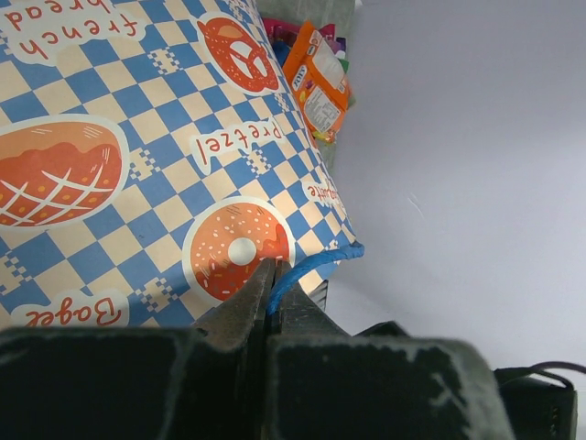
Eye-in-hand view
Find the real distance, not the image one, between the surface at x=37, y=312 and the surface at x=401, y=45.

about 90.9 cm

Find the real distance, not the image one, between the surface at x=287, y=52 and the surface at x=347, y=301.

about 66.8 cm

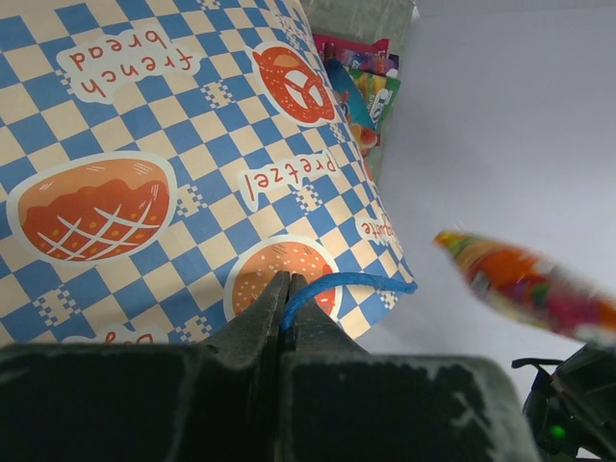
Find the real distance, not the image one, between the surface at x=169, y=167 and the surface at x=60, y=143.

about 4.2 cm

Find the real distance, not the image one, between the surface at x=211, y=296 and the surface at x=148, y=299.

about 2.4 cm

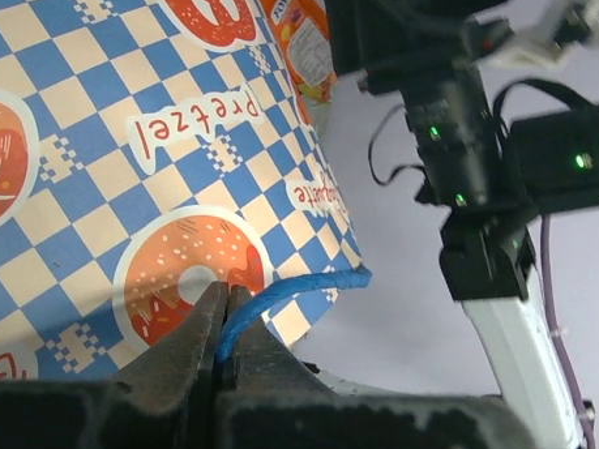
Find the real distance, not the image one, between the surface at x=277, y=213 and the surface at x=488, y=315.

about 32.1 cm

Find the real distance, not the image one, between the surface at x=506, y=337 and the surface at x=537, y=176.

about 14.8 cm

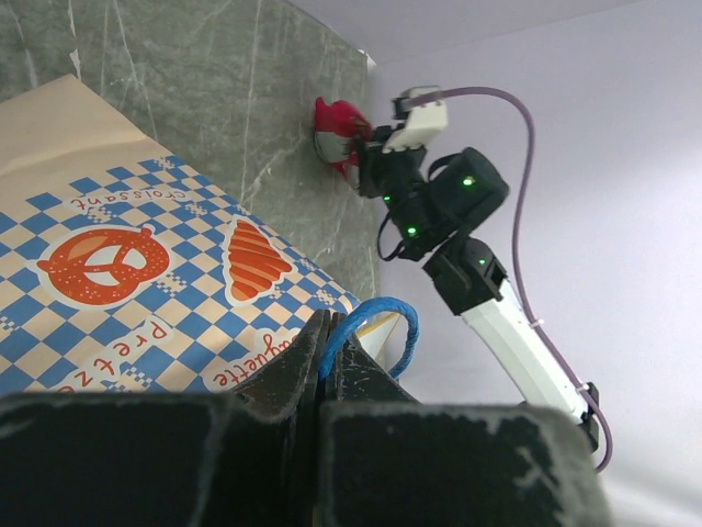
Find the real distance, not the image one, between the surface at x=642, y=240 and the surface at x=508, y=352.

about 42.9 cm

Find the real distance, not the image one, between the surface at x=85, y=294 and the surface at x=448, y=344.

about 82.9 cm

